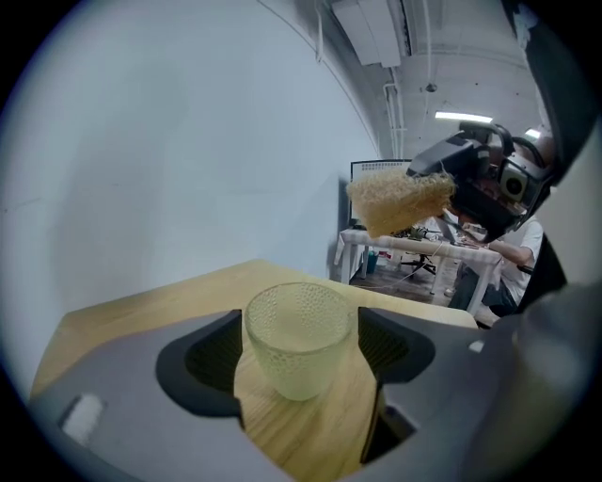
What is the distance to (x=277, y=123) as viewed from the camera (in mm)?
476

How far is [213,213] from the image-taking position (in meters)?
0.362

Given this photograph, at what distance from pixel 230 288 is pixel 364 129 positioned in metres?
2.283

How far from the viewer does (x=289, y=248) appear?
2.101 feet

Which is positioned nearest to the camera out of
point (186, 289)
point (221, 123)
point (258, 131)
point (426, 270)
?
point (186, 289)

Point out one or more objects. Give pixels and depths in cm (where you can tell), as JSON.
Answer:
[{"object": "scrubber", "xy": [401, 199], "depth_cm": 12.1}, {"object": "cup", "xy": [298, 329]}]

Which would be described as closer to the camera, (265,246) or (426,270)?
(265,246)

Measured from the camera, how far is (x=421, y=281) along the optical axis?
148.4 centimetres

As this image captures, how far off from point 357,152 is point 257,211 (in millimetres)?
1409

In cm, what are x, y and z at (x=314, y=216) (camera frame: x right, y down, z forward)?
(7.7, -13.9, 77.0)

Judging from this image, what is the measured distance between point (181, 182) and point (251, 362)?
40.3 centimetres

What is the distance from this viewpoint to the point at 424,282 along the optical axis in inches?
57.34

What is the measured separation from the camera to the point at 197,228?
33.0 centimetres

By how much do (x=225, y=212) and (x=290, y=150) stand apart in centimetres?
39.5

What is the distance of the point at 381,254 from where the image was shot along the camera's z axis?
2.070 m

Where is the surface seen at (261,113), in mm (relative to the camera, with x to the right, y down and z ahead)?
(-143, -473, 410)

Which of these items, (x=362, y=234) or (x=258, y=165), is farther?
(x=362, y=234)

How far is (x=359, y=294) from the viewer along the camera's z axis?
0.902 feet
